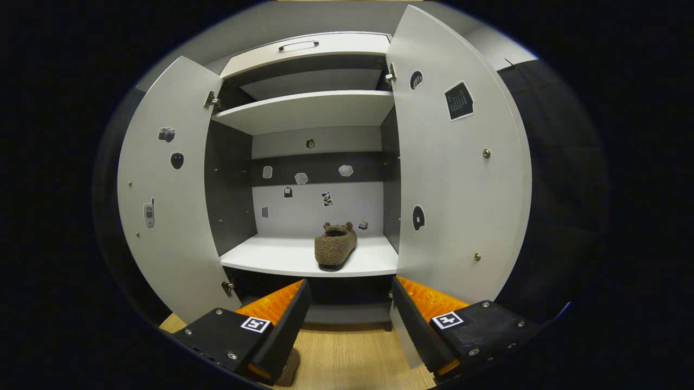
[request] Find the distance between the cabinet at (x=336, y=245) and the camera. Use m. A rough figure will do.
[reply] About 0.37 m from the camera.
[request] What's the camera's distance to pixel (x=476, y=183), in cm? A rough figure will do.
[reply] I'd estimate 12 cm.
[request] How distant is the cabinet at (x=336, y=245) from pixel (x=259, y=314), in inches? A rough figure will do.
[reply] Approximately 12 in.
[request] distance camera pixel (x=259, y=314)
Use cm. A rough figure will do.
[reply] Maybe 8 cm.
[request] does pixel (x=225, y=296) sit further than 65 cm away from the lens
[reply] No.
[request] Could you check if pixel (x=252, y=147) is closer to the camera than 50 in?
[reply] Yes.
